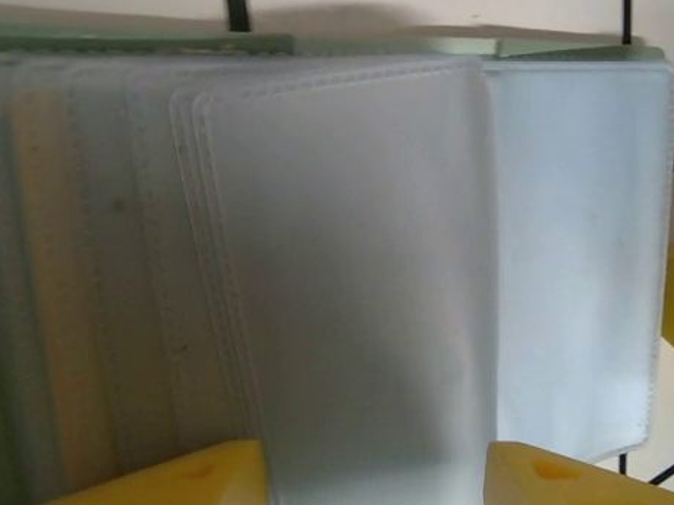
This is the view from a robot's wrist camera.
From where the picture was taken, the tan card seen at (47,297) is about 7.7 centimetres away.
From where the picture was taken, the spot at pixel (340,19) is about 10.0 centimetres away.
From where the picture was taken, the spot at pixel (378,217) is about 9.2 centimetres away.
